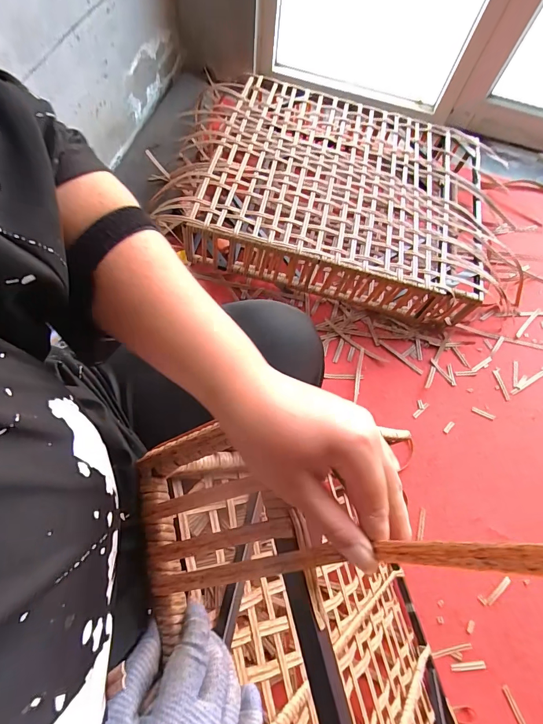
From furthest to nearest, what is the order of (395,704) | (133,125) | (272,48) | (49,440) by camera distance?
1. (272,48)
2. (133,125)
3. (395,704)
4. (49,440)

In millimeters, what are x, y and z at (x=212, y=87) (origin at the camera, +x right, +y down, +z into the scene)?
(-182, -842, 1129)

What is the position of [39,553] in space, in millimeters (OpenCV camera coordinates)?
(-96, 79, 152)

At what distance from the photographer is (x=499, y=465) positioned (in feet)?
2.882

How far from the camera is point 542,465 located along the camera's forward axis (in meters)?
0.890

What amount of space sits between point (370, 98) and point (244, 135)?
1.946 ft

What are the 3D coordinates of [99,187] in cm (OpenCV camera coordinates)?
(-10.9, -11.0, 23.2)

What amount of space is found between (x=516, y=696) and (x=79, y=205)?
1.044 metres

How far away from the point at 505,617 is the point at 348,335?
68.2 cm

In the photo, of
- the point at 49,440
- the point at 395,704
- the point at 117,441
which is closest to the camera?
the point at 49,440

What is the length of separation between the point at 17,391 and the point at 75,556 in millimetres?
81

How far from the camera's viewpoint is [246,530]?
247mm

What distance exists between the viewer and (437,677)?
2.227ft

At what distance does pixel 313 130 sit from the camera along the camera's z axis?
3.441ft

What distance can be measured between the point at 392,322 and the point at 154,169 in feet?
2.609

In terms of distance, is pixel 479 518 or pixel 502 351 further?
pixel 502 351

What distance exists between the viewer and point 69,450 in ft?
0.597

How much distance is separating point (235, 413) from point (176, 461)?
0.362 ft

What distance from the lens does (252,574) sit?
240 mm

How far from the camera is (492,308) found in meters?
1.031

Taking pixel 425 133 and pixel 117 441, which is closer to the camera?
pixel 117 441

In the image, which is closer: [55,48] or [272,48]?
[55,48]

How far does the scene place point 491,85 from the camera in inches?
46.04
